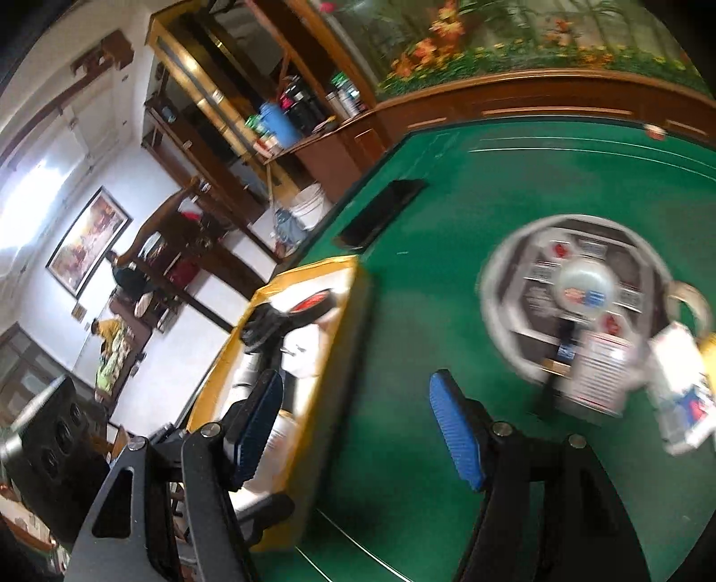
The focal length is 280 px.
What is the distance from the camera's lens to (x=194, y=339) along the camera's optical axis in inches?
95.31

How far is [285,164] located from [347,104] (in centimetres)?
82.3

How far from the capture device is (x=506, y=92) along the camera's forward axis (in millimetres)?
733

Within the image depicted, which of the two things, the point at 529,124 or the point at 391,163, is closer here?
the point at 529,124

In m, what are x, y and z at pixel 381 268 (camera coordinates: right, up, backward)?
(0.028, 0.038, -0.321)

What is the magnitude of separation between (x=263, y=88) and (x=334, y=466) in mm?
2372

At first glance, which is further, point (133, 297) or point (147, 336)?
point (147, 336)

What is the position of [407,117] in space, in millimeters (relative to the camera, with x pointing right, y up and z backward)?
(246, 902, -1118)

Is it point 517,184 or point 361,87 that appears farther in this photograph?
point 361,87

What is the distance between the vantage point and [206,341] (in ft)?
7.34

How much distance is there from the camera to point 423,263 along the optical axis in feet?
0.95

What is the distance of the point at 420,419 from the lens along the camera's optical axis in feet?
0.63

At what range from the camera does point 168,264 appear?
3.17 m

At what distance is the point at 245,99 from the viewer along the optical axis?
155.7cm

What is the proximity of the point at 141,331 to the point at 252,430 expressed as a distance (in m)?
4.60

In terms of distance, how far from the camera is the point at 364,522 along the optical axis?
0.510 ft

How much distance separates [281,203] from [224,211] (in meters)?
1.38

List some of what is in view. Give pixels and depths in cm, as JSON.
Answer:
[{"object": "round control panel", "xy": [577, 287], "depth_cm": 17.6}, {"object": "black phone", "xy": [381, 213], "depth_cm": 38.4}]
